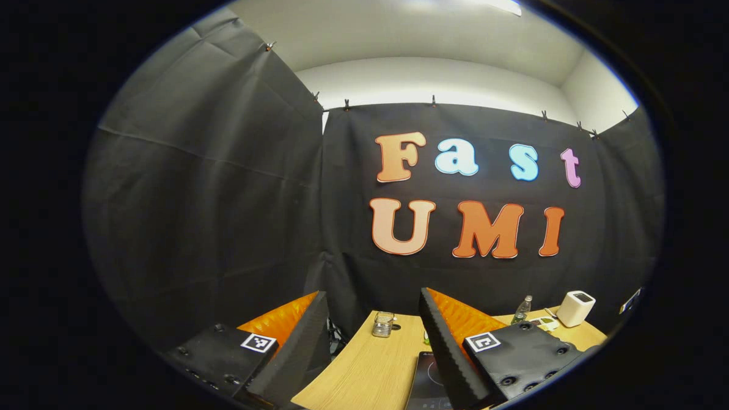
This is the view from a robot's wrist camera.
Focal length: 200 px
The distance between the lens and the spot at column 338, row 259 is 100.7 cm.
The vector from the spot at column 305, row 121 to the spot at column 236, row 291 has a length of 86.2 cm.
The photo places the spot at column 305, row 121 at a depth of 84.4 cm.
The z-distance from the camera to the spot at column 236, row 291 is 44.4 cm.
